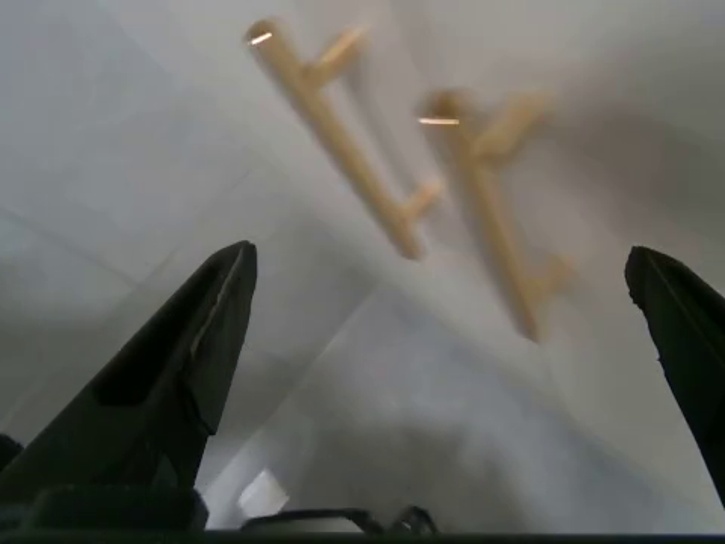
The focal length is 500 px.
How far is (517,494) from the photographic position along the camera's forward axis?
2.256 ft

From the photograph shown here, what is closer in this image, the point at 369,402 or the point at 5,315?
the point at 5,315

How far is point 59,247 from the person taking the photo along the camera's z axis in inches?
21.63

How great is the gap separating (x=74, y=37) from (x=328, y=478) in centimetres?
68.7

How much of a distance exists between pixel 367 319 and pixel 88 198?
509 mm

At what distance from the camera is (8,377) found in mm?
596

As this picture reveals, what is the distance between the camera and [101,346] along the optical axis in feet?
2.132

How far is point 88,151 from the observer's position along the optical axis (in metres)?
0.514

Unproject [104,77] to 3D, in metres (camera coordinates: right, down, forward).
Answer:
(-0.241, -0.183, 0.487)

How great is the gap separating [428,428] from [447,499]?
0.109 meters

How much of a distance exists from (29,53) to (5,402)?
39.8 cm

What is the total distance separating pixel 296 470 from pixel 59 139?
0.609 m

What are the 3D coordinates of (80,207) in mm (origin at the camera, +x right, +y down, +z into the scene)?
(-291, -67, 540)

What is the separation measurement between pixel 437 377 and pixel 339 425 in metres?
0.190

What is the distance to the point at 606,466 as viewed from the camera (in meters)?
0.654

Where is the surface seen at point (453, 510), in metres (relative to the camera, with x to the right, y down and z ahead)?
(0.135, 0.351, 0.716)

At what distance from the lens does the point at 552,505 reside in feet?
2.173

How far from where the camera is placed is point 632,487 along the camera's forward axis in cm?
62.8

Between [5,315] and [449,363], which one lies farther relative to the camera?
[449,363]

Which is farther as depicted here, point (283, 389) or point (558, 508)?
point (283, 389)

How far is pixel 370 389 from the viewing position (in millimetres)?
860
